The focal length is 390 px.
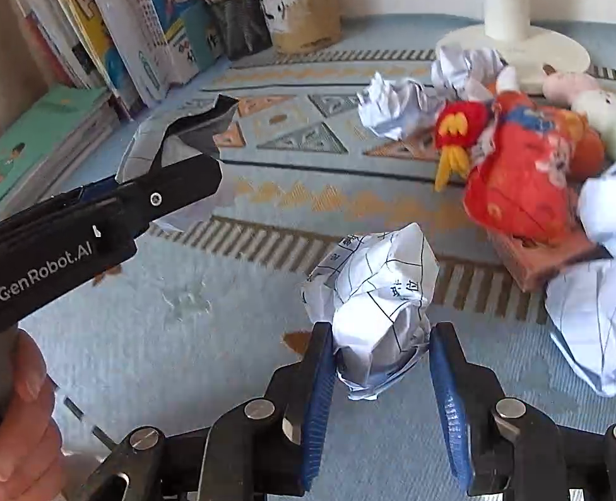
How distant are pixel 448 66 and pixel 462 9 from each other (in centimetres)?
22.5

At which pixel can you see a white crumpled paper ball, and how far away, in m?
(378, 299), 0.105 m

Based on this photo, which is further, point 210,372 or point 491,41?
point 491,41

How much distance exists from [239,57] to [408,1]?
252mm

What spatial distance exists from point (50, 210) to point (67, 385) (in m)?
0.132

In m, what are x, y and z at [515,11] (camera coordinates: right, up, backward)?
(0.195, 0.239, -0.291)

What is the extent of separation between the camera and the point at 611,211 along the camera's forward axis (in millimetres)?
130

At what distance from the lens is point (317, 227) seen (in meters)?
0.244

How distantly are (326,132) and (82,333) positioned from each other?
250 mm

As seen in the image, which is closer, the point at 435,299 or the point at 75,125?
the point at 435,299

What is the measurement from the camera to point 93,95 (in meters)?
0.463

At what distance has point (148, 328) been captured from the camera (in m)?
0.233

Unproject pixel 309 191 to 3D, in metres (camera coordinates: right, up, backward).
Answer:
(0.001, 0.041, -0.270)

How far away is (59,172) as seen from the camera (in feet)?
1.413

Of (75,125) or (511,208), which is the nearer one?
(511,208)

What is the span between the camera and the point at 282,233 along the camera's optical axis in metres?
0.250

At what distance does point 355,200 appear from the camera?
24.9cm

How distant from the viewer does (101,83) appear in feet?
1.556
